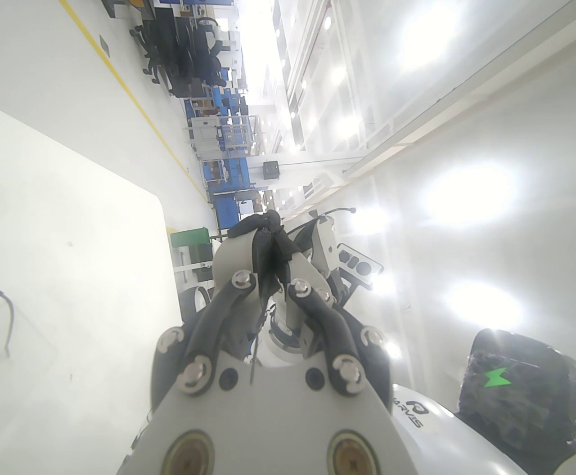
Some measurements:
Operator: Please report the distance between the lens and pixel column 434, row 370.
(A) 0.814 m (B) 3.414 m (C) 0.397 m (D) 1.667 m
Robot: (B)
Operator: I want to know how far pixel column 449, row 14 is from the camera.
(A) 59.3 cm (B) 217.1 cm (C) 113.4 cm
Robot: (B)
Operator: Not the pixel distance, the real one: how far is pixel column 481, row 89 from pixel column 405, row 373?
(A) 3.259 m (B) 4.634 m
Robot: (B)
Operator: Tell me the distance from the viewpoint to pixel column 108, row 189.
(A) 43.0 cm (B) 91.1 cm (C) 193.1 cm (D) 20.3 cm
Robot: (A)
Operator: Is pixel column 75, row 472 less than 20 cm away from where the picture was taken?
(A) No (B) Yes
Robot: (A)
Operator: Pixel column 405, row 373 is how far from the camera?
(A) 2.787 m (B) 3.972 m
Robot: (B)
